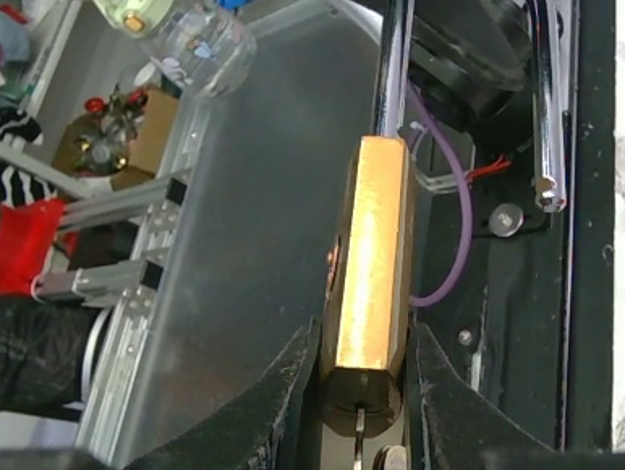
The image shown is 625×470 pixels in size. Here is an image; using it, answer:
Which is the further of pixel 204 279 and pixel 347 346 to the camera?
pixel 204 279

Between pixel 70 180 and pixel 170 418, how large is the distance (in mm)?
1487

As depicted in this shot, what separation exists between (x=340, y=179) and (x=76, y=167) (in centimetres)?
166.9

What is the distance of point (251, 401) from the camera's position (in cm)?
9.9

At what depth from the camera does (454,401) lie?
0.307ft

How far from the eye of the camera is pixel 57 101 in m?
2.282

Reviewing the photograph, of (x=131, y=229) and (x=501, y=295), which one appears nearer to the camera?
(x=501, y=295)

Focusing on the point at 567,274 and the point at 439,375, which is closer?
the point at 439,375

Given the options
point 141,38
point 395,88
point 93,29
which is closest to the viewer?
point 395,88

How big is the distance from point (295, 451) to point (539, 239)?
421 millimetres

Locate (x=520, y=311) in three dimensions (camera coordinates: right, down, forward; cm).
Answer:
(15.9, 5.9, 47.0)

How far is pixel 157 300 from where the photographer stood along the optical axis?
794mm

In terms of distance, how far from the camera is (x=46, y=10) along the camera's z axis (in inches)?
86.73

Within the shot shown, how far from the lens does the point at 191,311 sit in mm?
740

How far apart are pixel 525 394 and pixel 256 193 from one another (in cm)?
41.3

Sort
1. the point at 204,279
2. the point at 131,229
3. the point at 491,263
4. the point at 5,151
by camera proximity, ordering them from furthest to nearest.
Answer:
the point at 5,151 > the point at 131,229 > the point at 204,279 > the point at 491,263

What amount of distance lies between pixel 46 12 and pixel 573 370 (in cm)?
221.2

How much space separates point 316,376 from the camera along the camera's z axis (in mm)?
129

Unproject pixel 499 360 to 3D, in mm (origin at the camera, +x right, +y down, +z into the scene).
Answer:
(141, 95, 465)

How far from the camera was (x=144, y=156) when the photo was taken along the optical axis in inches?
81.97

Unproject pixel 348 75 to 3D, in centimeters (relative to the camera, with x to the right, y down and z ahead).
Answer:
(4.3, -18.1, 73.1)

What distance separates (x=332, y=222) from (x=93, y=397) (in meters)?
0.384

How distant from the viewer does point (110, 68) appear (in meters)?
2.528
